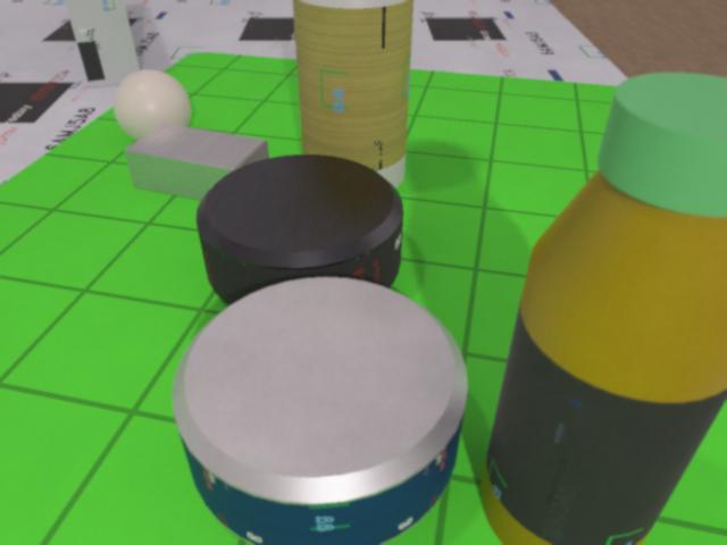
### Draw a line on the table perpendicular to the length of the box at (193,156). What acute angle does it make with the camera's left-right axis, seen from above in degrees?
71

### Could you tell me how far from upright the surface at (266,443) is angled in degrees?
90

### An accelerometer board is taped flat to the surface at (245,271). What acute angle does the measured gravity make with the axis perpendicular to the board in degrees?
90

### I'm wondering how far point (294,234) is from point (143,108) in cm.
16.2

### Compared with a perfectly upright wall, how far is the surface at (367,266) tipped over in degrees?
0

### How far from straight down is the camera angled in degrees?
52

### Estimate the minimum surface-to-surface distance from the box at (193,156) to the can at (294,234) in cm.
1.6

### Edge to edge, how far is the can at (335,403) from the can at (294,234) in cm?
0.7

